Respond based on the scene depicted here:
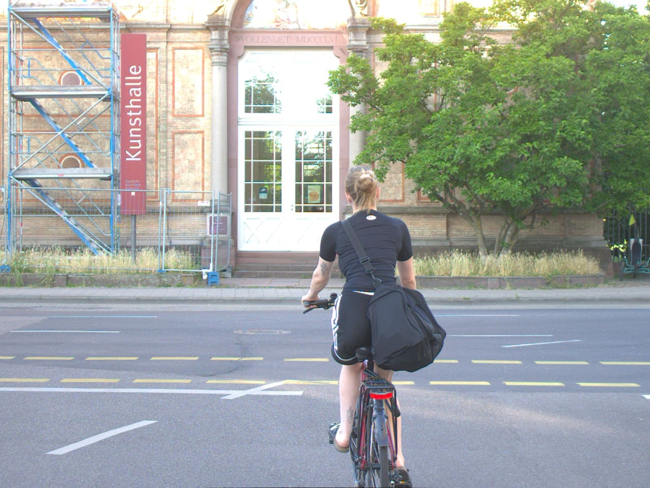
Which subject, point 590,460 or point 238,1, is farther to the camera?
point 238,1

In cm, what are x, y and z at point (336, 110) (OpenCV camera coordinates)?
(31, -347, 3632)

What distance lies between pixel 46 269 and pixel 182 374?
1858cm

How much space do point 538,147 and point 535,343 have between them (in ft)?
44.8

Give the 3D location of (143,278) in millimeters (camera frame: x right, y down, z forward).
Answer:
(-4146, 780, 31728)

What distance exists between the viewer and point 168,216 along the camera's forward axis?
118 feet

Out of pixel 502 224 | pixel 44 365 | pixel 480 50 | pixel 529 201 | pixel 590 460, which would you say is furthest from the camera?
pixel 502 224

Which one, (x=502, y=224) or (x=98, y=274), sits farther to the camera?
(x=502, y=224)

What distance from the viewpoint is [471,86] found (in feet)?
118

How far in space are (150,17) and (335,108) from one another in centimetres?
534

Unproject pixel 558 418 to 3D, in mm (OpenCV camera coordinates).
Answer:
(1872, 1388, 11177)

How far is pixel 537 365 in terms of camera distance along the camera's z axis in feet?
49.5

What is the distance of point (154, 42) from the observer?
107ft

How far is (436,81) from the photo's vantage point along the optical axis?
33.0 meters

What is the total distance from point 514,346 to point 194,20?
20930 millimetres

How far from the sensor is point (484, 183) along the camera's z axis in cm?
3166

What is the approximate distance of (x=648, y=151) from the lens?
33.1 m

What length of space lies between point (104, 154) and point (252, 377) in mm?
23111

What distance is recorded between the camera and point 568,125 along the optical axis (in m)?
36.1

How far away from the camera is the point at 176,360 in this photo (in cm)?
1529

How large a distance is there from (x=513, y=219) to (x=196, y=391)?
80.0 feet

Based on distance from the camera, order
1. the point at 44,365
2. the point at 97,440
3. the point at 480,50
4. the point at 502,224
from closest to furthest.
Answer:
the point at 97,440
the point at 44,365
the point at 480,50
the point at 502,224

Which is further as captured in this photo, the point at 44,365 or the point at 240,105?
the point at 240,105
